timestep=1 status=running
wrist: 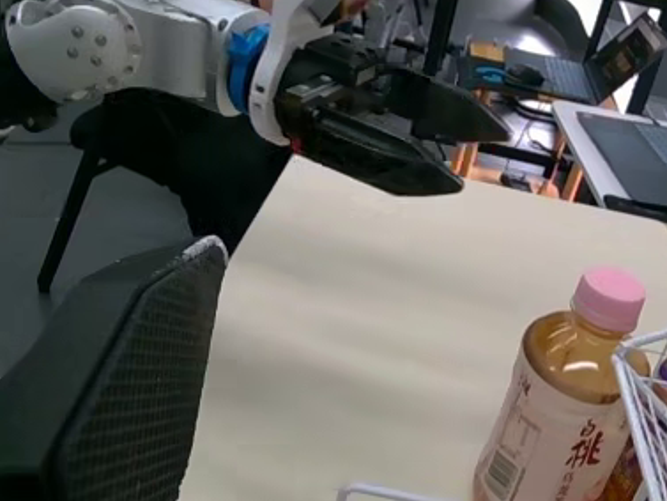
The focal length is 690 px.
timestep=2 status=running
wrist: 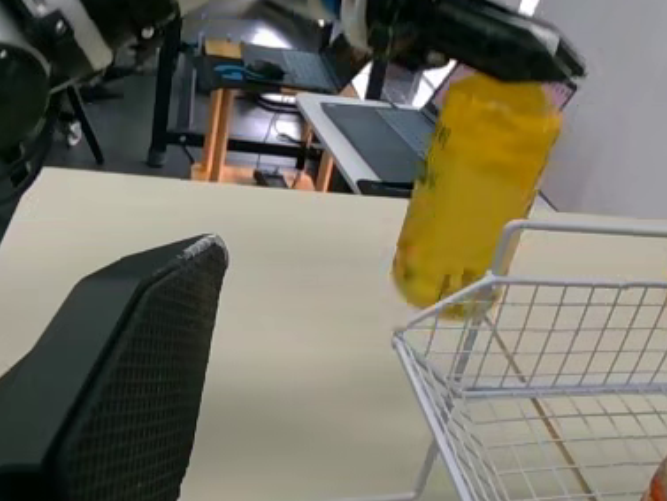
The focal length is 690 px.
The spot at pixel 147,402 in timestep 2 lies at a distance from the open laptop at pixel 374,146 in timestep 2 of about 110.2 centimetres.
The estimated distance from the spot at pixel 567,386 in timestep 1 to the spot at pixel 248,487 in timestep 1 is 17.2 centimetres.
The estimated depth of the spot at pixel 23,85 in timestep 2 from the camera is 32.0 centimetres.
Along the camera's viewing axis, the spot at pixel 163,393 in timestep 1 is 8.1 centimetres out.
